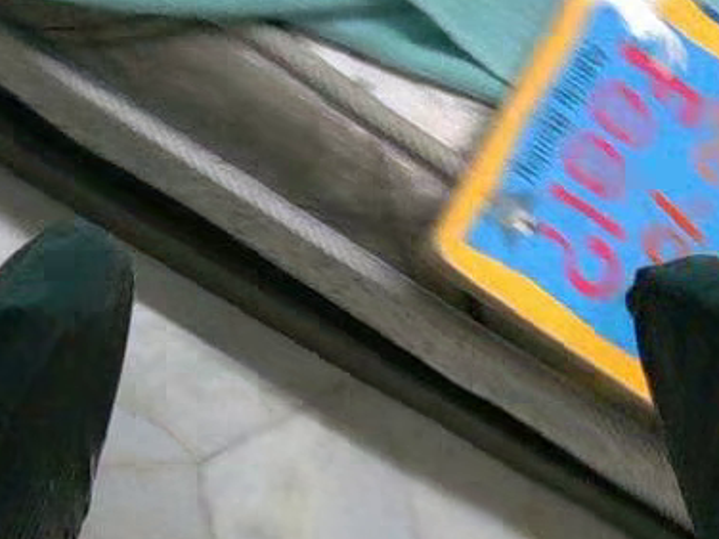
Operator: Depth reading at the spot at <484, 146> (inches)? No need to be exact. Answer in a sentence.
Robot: The camera sees the spot at <484, 146> at a depth of 13 inches.
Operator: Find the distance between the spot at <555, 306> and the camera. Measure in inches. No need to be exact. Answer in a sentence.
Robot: The distance from the camera to the spot at <555, 306> is 12 inches.
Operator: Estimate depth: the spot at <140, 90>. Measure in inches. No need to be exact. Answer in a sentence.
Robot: The spot at <140, 90> has a depth from the camera of 14 inches.
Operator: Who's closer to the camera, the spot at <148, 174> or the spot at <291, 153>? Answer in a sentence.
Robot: In the depth comparison of the spot at <148, 174> and the spot at <291, 153>, the closer one is the spot at <291, 153>.
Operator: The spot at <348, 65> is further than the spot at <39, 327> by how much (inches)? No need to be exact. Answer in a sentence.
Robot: How much farther the spot at <348, 65> is than the spot at <39, 327> from the camera: 10 inches.
